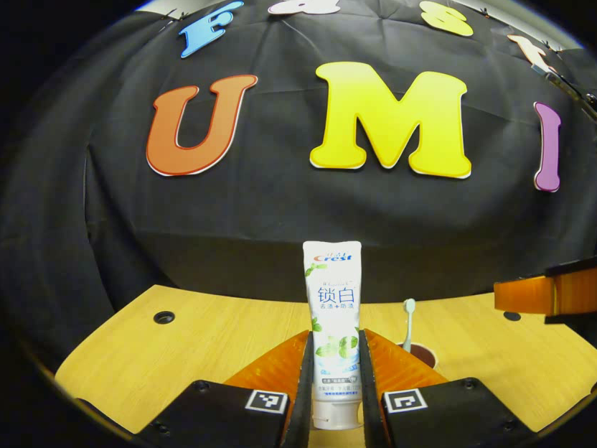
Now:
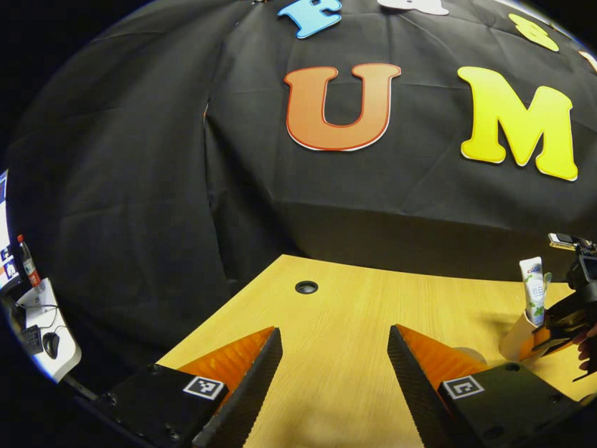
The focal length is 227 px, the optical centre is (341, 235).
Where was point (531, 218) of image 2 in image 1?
[405, 229]
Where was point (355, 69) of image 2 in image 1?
[213, 85]
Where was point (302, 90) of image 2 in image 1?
[164, 113]
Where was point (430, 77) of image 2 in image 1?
[288, 82]
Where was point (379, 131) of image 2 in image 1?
[223, 149]
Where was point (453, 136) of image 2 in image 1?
[304, 144]
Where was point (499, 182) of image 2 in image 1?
[359, 191]
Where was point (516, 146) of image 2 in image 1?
[380, 146]
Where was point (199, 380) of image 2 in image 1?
on the gripper
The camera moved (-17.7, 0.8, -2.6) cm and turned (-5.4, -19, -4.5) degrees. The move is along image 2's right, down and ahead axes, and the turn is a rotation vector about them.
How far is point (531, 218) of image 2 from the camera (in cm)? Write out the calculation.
Same point in image 1: (405, 229)
Lens distortion: too large to triangulate
Estimated depth ≈ 39.5 cm
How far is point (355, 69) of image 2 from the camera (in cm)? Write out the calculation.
Same point in image 1: (213, 85)
Lens distortion: too large to triangulate
Estimated depth ≈ 42.2 cm
